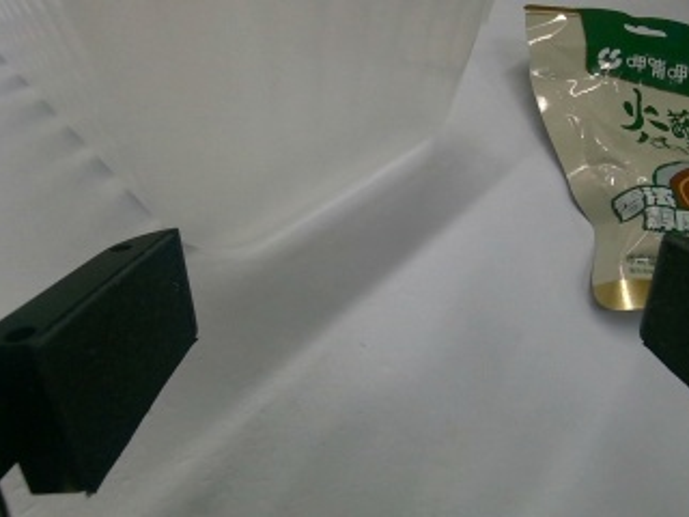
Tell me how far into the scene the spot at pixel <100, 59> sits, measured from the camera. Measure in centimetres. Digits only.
9.6
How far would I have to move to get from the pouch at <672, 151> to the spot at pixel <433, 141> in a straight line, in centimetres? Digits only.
10.2
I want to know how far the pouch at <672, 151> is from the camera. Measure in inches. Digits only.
7.3
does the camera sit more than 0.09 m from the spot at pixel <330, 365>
yes
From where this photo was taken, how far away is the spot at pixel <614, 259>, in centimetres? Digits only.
15.4
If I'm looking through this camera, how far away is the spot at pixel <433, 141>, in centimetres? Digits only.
20.8
